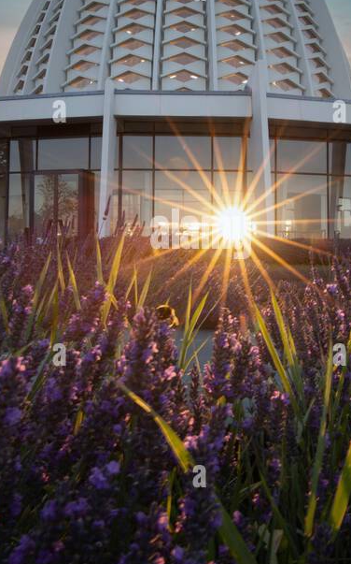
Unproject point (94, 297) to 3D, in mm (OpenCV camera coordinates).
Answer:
(-233, 45, 2032)

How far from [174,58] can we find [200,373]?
1485 inches

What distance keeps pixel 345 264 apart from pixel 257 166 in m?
23.5

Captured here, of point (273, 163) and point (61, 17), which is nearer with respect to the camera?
point (273, 163)

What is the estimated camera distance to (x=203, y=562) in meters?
1.08

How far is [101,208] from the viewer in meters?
26.7

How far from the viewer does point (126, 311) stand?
2.42 m

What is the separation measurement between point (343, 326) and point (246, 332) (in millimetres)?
812

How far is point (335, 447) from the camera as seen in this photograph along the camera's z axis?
6.53ft

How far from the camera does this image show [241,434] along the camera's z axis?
212 centimetres

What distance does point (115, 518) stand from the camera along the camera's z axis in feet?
4.53

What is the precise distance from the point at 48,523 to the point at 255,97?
1098 inches

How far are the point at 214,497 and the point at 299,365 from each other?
1388mm

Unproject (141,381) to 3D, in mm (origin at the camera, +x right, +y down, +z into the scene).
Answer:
(-61, 180, 1279)

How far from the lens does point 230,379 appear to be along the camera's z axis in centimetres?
195

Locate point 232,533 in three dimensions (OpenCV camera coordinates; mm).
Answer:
(97, 421, 1171)

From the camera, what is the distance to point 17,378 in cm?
125

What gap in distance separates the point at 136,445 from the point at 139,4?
42761 mm

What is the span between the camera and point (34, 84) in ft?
135

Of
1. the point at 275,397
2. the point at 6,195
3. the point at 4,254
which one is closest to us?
the point at 275,397

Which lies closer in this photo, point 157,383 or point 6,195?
point 157,383

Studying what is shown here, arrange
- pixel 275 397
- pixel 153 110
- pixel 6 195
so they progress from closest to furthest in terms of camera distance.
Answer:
pixel 275 397
pixel 153 110
pixel 6 195

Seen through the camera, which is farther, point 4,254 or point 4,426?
point 4,254
